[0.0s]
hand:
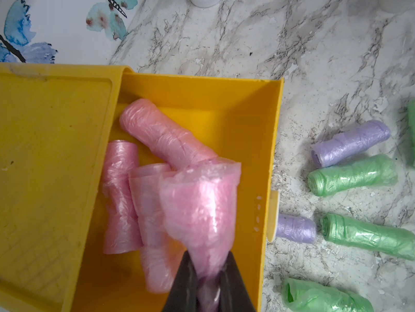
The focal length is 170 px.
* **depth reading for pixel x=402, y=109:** 29.1cm
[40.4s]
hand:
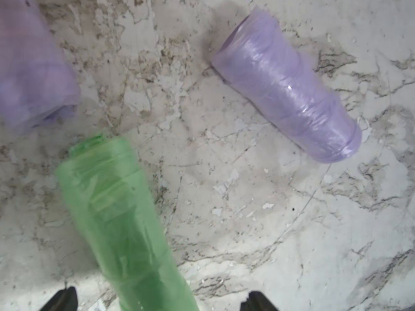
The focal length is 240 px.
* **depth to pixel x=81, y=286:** 12.7cm
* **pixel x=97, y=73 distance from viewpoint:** 13.1cm
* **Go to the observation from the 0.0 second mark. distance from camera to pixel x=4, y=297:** 11.9cm
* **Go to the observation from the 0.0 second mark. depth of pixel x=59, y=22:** 33.2cm
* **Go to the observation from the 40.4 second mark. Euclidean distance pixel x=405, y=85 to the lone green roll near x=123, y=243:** 28.1cm
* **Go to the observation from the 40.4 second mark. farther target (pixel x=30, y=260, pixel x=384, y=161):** pixel x=384, y=161
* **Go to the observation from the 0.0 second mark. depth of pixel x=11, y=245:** 12.7cm
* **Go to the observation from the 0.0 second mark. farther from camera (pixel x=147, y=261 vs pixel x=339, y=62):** pixel x=339, y=62
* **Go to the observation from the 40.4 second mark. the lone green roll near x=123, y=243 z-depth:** 10.6cm
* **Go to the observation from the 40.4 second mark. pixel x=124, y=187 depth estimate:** 10.6cm
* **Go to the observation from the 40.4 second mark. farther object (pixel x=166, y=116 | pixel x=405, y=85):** pixel x=405, y=85
